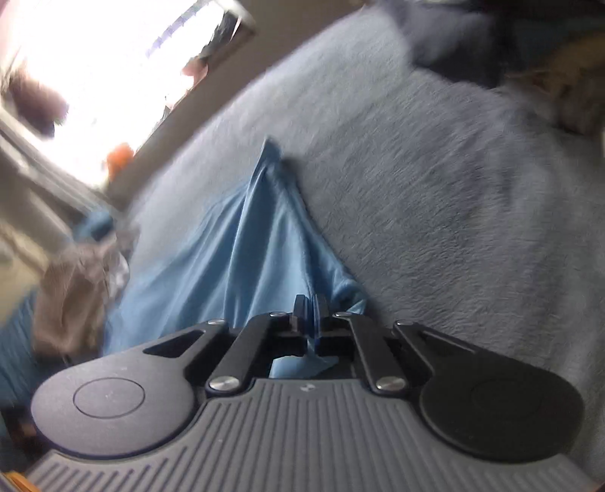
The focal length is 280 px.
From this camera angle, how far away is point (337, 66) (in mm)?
465

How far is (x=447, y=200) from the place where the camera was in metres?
0.174

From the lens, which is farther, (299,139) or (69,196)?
(69,196)

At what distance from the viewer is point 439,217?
0.170 metres

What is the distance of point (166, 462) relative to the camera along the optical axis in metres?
0.033

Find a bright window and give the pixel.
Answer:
(94, 56)

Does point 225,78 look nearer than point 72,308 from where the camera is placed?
No

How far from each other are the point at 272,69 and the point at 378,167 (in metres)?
0.769

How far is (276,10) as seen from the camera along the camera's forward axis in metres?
1.224

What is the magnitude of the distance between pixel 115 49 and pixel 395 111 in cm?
253.9

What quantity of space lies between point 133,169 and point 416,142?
1.838 m

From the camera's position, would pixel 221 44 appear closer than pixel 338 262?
No

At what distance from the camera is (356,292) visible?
0.564ft

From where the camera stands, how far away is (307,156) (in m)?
0.319

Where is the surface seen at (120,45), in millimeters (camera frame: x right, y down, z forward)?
(-1537, -1576, 1542)

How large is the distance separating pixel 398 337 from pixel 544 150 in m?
0.174

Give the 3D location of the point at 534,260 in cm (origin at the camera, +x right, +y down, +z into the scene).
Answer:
(12.2, 1.3, 11.6)

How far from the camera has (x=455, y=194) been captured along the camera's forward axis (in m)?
0.172
